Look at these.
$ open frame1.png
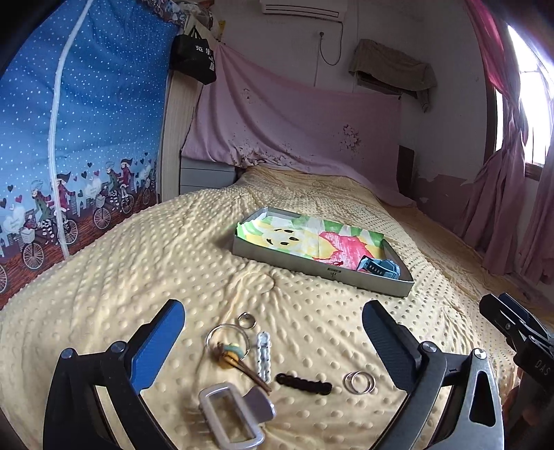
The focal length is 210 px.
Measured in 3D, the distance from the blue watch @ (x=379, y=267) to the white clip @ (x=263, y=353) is 26.1 cm.
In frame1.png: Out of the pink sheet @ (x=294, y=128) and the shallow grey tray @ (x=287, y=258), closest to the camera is the shallow grey tray.
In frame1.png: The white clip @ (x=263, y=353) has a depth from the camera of 20.3 cm.
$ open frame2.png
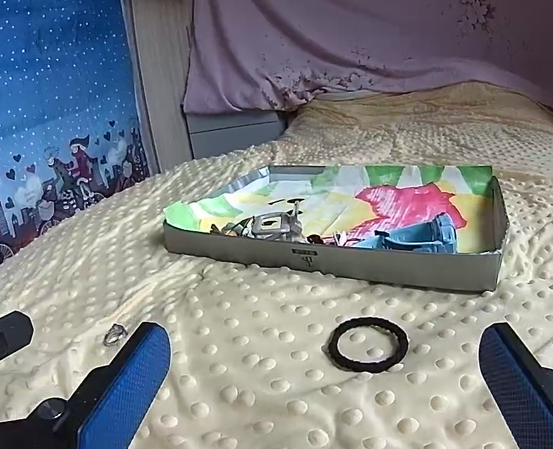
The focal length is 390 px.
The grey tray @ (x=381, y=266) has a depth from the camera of 30.8 cm.
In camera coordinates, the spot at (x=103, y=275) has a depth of 39.6 cm.
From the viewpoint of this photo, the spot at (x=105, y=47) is 112.3 cm away.
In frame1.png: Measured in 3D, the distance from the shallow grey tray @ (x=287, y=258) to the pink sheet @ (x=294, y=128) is 151.6 cm.
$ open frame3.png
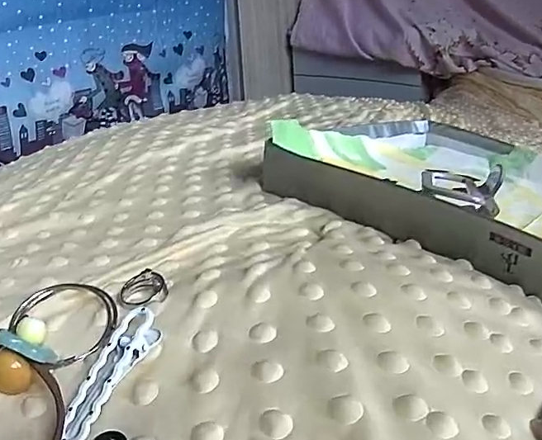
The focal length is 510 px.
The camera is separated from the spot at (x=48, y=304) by 20.8 cm.
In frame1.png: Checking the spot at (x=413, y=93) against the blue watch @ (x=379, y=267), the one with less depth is the blue watch @ (x=379, y=267).
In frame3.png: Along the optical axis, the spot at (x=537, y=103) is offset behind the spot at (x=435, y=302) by 89.6 cm.
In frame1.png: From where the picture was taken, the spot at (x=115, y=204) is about 75.6 cm away.
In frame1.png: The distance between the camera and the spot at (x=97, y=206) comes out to 64.4 cm.
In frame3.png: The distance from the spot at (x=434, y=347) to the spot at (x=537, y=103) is 115.1 cm.
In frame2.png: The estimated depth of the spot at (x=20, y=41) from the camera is 82.5 cm.
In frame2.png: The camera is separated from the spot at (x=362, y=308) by 28.5 cm.
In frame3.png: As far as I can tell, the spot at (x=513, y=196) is 40.6 cm from the camera.
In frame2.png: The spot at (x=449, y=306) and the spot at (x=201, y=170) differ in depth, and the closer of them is the spot at (x=449, y=306).
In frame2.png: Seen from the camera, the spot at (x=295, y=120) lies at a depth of 140.1 cm.
